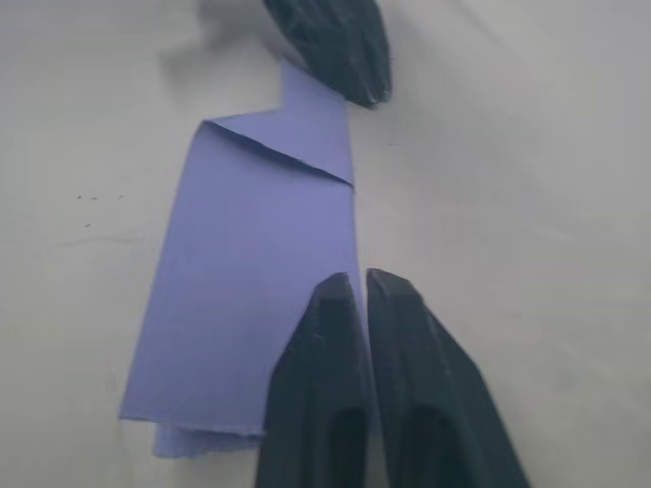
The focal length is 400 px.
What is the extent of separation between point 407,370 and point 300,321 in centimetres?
2.3

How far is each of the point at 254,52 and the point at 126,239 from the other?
0.102 m

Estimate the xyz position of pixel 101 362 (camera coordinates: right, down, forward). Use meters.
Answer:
(-0.057, 0.031, 0.099)

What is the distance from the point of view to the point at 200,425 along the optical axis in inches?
3.35

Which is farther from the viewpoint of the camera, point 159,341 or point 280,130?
point 280,130

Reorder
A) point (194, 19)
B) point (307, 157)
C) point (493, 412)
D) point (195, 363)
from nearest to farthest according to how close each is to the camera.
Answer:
point (493, 412)
point (195, 363)
point (307, 157)
point (194, 19)

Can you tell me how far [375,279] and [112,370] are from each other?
69mm

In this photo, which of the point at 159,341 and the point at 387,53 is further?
the point at 387,53

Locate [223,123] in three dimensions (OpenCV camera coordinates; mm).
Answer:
(-36, -41, 138)

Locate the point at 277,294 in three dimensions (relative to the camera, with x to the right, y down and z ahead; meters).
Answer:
(-0.013, 0.014, 0.104)

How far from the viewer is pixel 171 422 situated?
0.279 feet

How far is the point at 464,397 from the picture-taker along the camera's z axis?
62mm

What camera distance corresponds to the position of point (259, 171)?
12.8 centimetres

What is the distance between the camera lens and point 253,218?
0.386 feet

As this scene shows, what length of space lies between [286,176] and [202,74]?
7.5 centimetres

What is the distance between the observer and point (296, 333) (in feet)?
0.248

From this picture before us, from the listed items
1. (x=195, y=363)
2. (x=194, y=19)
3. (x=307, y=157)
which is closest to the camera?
(x=195, y=363)

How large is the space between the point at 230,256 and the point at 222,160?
37 mm

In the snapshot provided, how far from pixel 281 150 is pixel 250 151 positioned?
0.010 metres

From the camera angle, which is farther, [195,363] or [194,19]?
[194,19]

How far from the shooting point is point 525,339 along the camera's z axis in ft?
0.346

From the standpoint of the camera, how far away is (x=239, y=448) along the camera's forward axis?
0.276 ft

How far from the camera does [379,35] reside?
147mm
